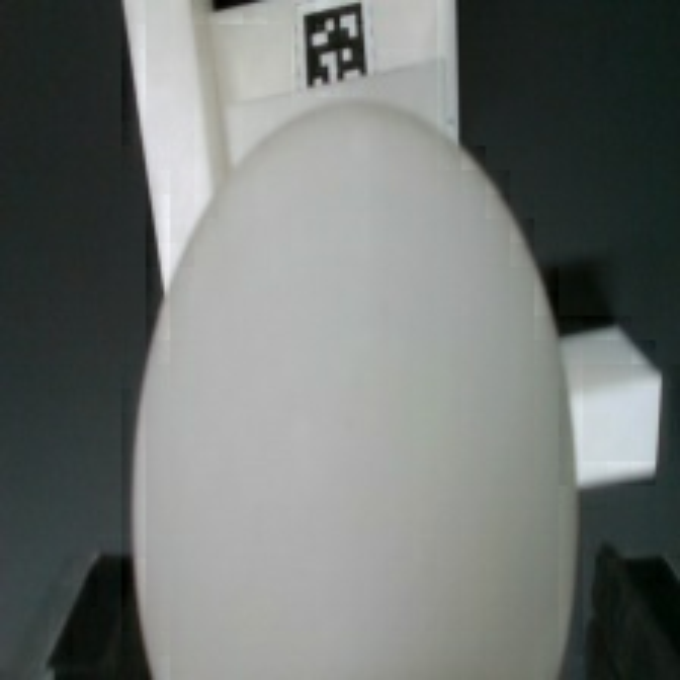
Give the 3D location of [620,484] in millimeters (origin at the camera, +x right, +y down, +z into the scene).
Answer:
(122, 37, 213)

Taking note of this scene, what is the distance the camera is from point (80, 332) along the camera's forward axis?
0.199 m

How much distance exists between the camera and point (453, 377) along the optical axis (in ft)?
0.204

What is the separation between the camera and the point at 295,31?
16.6 centimetres

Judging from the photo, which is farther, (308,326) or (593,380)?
(593,380)

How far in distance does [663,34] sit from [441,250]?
0.167 m

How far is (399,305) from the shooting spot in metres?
0.063

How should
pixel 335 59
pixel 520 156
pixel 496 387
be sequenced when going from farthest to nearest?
pixel 520 156 → pixel 335 59 → pixel 496 387

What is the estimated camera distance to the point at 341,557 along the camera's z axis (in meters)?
0.062

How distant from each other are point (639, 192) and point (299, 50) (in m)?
0.136

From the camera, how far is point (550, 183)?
0.189m

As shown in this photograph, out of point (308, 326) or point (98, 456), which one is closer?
point (308, 326)

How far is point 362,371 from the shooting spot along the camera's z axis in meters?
0.062

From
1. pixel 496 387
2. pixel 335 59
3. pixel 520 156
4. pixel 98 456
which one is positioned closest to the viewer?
pixel 496 387

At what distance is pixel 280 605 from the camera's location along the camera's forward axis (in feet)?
0.203

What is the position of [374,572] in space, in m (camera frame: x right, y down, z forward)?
(0.004, 0.017, 0.062)

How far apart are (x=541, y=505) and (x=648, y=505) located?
18.9cm

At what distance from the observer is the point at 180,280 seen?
0.068m

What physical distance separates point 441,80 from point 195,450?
0.282 ft

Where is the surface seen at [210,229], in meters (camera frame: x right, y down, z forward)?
(-0.019, -0.008, 0.067)

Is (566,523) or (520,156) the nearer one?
(566,523)
